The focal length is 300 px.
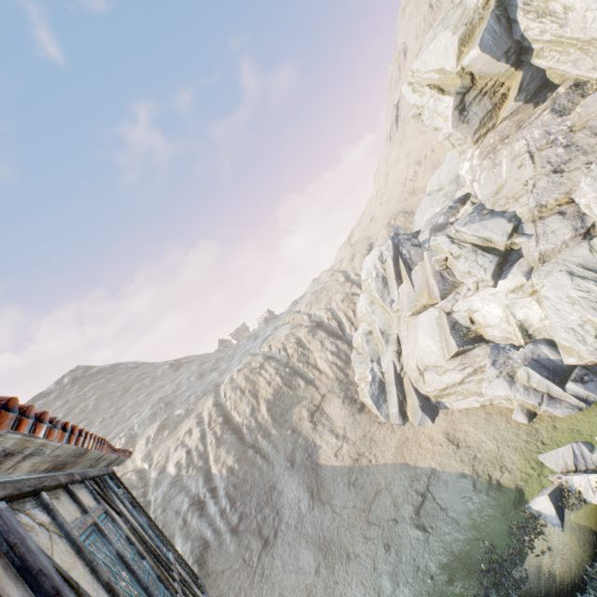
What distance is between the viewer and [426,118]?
2547 centimetres

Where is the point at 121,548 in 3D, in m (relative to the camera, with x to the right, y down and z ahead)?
(-1.84, 2.59, 3.10)

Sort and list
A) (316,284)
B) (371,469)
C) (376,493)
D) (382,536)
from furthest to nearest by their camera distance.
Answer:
(316,284) > (371,469) > (376,493) > (382,536)

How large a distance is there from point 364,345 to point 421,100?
22.4 metres

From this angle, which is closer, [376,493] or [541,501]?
[541,501]

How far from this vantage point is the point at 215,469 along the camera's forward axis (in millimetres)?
28047

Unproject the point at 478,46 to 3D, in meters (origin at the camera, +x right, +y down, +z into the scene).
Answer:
(11.27, -15.84, 18.73)

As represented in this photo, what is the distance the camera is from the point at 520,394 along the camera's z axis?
15.8 m

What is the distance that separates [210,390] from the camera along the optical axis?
47.8m

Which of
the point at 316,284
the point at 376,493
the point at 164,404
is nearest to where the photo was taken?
the point at 376,493

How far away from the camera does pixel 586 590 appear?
370 inches

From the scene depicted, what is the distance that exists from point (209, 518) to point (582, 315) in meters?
28.1

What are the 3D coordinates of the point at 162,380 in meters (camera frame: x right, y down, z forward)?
(-35.52, 21.36, 78.12)

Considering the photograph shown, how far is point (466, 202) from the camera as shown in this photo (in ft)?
76.1

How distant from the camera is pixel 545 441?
13.9 meters

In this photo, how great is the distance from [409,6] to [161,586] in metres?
109

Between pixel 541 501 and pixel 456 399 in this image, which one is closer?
pixel 541 501

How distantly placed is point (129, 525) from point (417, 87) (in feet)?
107

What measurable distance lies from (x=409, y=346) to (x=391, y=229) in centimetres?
2581

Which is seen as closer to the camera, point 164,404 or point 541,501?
point 541,501

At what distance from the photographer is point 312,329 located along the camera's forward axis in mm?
40062

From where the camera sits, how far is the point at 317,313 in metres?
45.8

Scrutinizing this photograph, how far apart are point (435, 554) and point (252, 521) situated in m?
13.4
